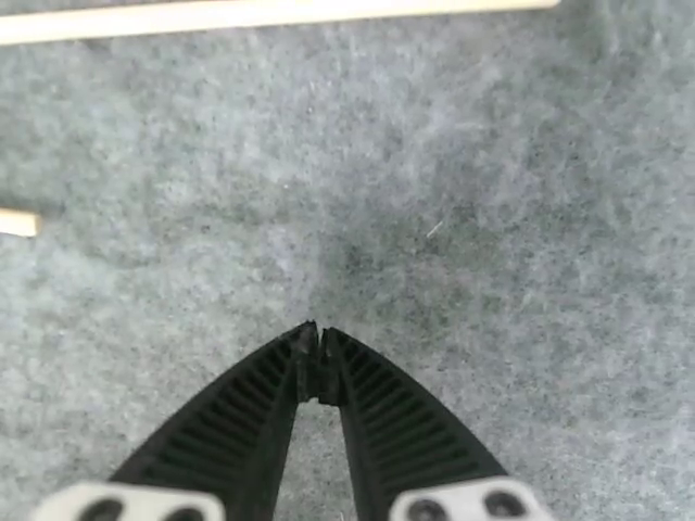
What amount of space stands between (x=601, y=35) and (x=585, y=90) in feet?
0.043

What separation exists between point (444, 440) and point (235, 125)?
0.085 meters

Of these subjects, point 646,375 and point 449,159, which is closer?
point 449,159

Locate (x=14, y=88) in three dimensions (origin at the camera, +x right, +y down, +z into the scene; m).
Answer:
(-0.080, -0.040, 0.113)

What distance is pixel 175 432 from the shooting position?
0.284ft

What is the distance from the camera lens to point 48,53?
11.2cm

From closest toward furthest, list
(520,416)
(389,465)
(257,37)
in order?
(389,465) → (257,37) → (520,416)

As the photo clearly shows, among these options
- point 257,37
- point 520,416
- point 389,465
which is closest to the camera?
point 389,465

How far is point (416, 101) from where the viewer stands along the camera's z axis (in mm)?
120

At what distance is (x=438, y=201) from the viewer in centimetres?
12.6

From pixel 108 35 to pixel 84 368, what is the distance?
0.083 metres

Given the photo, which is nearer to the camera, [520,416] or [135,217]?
[135,217]

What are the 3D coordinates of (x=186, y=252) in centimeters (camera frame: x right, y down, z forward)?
(-4.4, -0.2, 12.5)

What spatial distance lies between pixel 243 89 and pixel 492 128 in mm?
61

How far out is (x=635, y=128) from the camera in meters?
0.125

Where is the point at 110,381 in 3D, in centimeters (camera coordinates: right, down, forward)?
(-6.6, 3.2, 13.2)

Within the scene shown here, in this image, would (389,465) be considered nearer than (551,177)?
Yes

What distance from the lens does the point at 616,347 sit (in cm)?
14.1

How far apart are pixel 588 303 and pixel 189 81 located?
4.65 inches

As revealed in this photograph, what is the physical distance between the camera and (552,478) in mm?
150

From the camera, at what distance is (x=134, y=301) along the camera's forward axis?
12.7 cm

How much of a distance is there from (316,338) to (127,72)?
0.254 ft

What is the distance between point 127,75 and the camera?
11.4 centimetres
